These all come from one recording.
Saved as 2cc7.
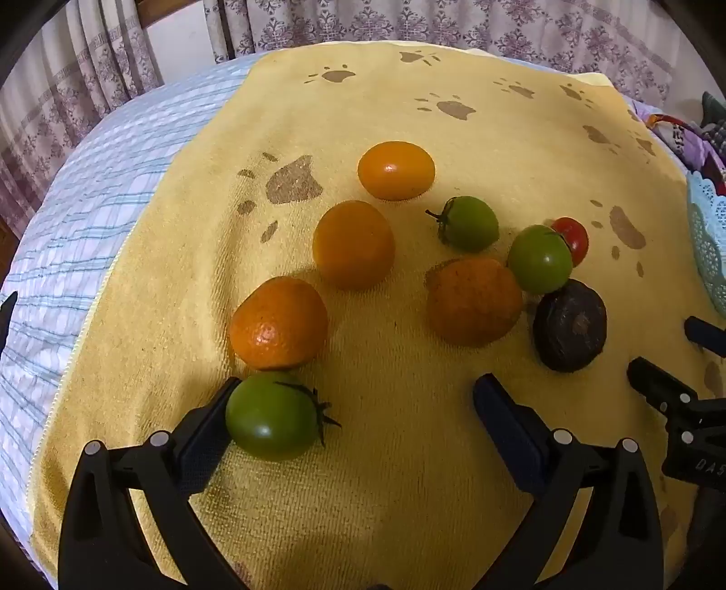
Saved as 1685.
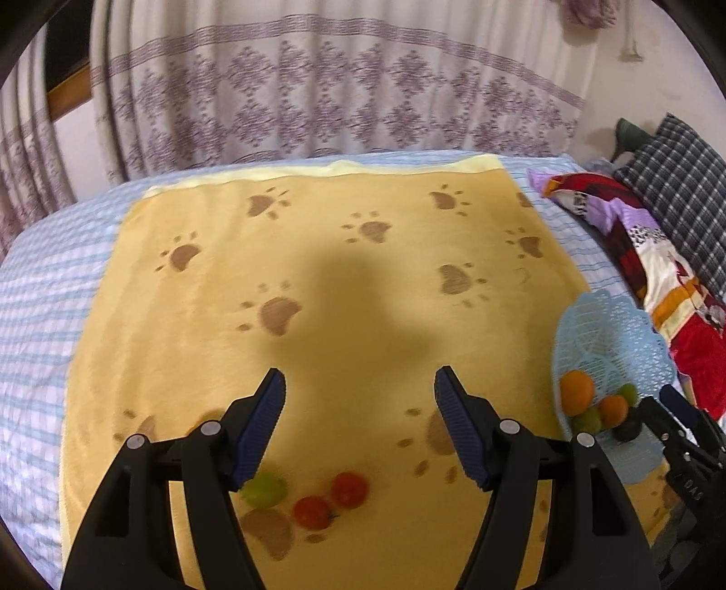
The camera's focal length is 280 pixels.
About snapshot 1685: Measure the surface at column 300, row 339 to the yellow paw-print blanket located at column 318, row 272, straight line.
About 81 mm

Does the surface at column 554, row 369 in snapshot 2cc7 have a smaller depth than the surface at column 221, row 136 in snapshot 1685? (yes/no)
Yes

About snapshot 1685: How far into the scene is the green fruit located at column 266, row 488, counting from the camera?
About 152 mm

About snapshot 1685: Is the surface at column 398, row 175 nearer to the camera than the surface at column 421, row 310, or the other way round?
The surface at column 421, row 310

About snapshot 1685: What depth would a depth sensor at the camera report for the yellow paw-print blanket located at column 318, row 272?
About 293 mm

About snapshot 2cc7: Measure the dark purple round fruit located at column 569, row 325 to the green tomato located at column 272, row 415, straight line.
About 120 mm

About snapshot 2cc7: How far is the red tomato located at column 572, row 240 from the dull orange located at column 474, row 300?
About 82 mm

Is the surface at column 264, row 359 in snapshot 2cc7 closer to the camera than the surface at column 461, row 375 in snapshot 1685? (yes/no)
Yes

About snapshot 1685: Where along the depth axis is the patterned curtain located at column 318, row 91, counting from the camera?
About 578 mm

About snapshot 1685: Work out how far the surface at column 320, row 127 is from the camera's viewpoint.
About 673 mm

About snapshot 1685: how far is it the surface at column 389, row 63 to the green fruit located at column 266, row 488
About 872 mm

